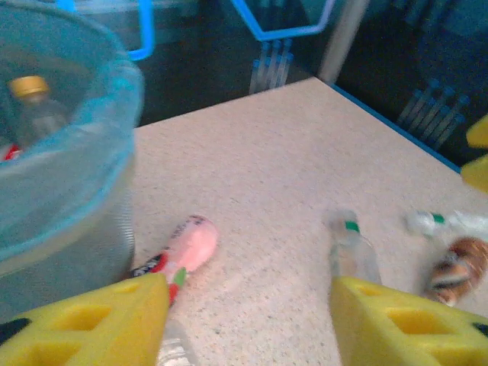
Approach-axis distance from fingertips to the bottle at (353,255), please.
The bottle at (353,255): 26.5 centimeters.
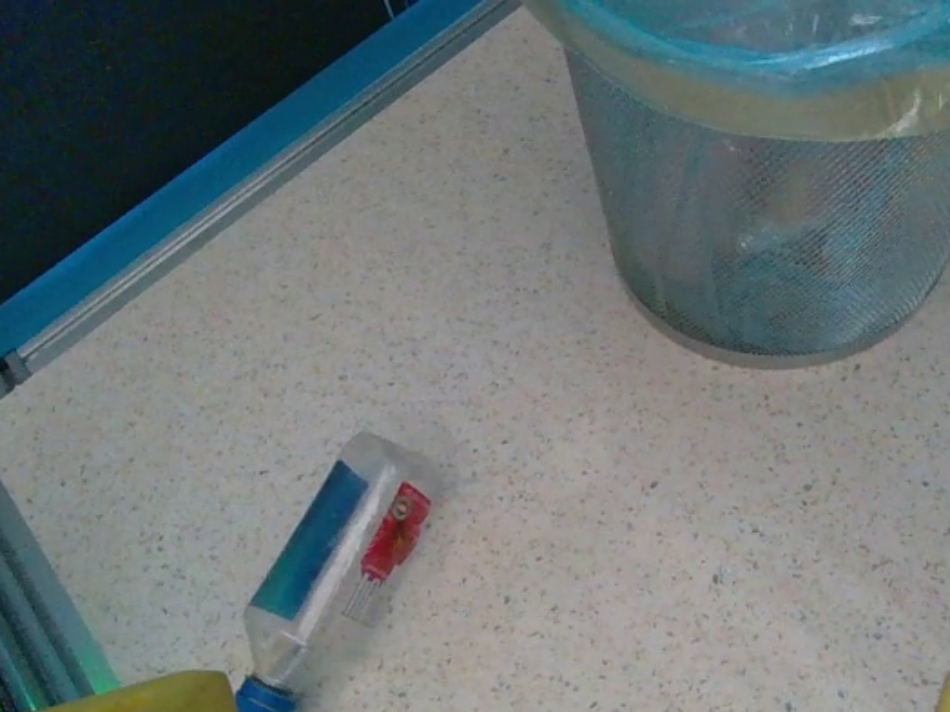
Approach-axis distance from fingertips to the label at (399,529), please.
The label at (399,529): 25.0 centimeters.
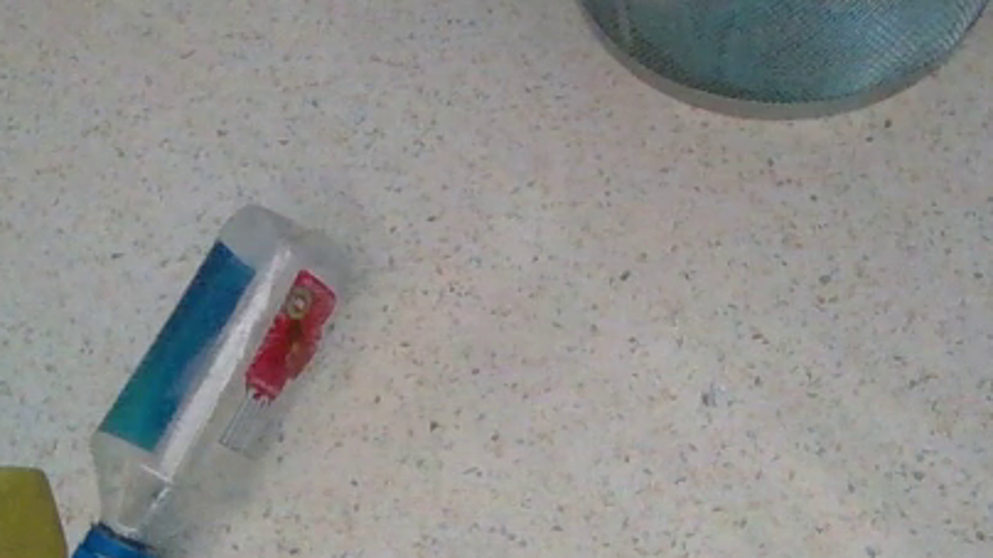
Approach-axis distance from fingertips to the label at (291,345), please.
The label at (291,345): 25.1 centimeters.
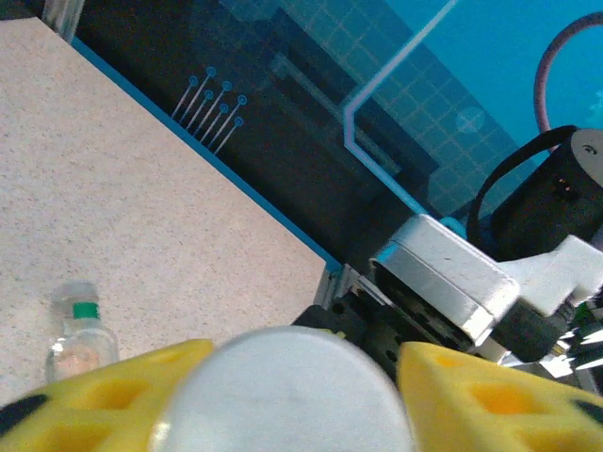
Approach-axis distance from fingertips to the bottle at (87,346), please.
The bottle at (87,346): 19.7 centimeters.
